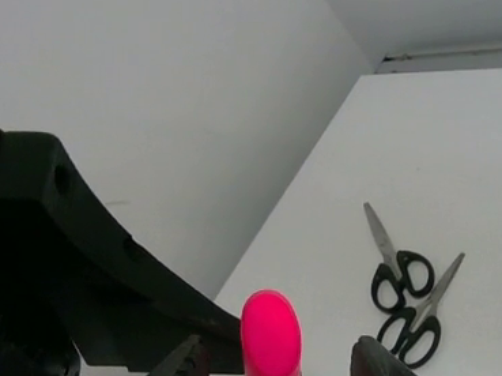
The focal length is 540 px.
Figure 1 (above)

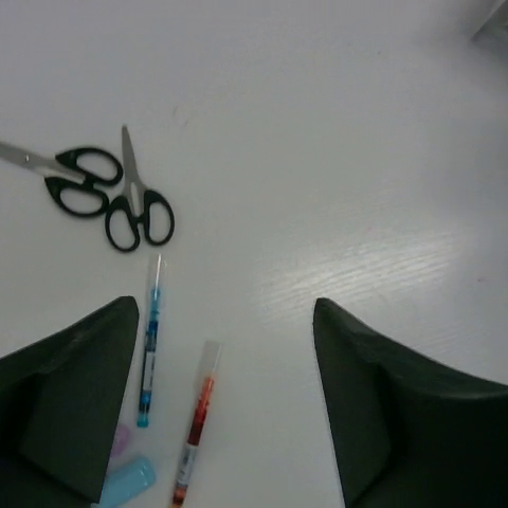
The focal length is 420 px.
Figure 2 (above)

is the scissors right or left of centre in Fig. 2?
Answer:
left
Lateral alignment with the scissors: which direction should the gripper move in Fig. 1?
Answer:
right
